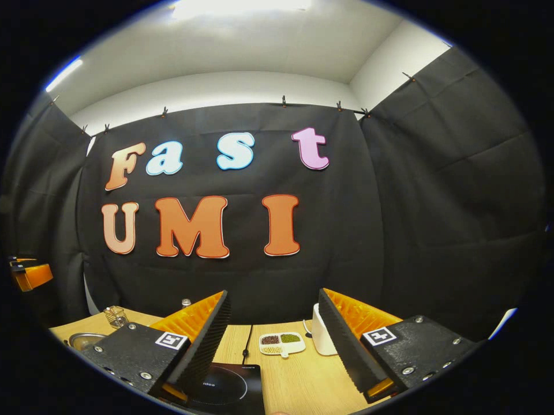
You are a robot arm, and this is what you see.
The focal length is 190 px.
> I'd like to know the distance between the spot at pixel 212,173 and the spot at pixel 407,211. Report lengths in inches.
Around 35.5in
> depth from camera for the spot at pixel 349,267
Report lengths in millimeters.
Around 786mm
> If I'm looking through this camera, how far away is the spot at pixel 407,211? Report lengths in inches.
Around 28.3in
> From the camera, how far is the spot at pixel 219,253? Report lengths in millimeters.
Around 743mm
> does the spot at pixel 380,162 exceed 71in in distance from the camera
No
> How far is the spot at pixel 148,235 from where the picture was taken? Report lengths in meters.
Around 0.736m
